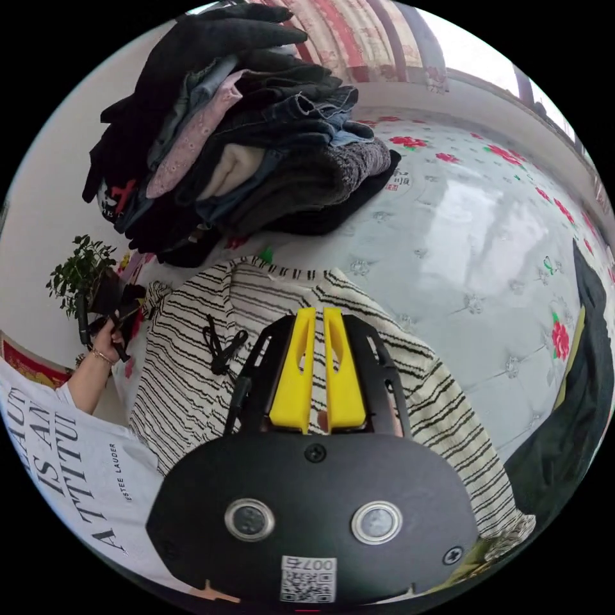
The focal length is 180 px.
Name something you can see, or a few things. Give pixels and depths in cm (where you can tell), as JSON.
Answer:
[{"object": "dark garment", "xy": [576, 398]}, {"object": "shirt", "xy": [192, 359], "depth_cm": 30.9}, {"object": "bed", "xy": [480, 224]}]

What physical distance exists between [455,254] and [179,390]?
0.578 metres

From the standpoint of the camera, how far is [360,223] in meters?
0.312

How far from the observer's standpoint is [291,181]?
21.7 centimetres

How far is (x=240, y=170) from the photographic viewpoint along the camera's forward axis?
0.731ft

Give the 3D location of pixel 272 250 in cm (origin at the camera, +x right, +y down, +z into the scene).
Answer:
(-7.5, -13.0, 35.2)

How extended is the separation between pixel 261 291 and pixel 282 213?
140mm

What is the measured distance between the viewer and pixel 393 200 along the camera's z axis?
31.3cm

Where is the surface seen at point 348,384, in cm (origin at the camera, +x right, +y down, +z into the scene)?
(1.6, 2.9, 7.0)

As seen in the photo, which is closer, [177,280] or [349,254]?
[349,254]

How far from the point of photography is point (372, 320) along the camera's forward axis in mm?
229

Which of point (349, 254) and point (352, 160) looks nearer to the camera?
point (352, 160)

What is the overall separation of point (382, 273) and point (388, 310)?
6.2 cm

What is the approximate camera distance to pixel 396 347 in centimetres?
21.5

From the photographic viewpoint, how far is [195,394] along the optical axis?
27.8 cm

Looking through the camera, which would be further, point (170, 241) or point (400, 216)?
point (170, 241)

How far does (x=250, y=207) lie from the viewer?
0.300m

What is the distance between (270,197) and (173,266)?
45.1cm
